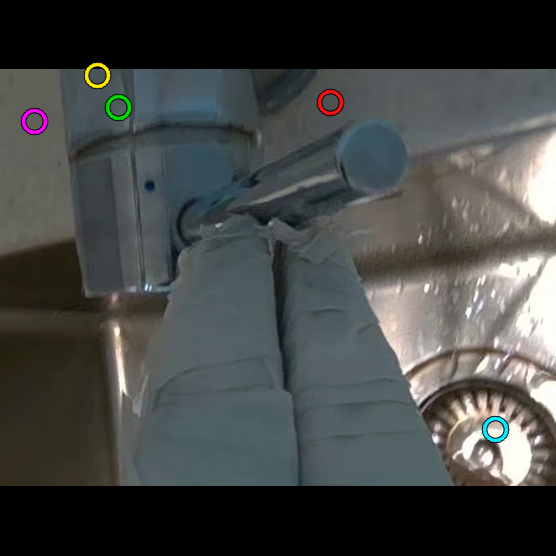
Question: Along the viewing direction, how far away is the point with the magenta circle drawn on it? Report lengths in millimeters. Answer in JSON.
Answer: {"value_mm": 275}

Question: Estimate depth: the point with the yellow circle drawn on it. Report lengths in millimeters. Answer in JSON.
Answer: {"value_mm": 172}

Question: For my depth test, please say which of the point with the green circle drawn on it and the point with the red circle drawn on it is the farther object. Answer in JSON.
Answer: {"value": "point with the red circle drawn on it"}

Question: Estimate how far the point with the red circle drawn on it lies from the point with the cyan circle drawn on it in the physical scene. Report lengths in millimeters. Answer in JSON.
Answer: {"value_mm": 247}

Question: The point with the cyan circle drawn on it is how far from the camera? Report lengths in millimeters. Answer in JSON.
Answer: {"value_mm": 414}

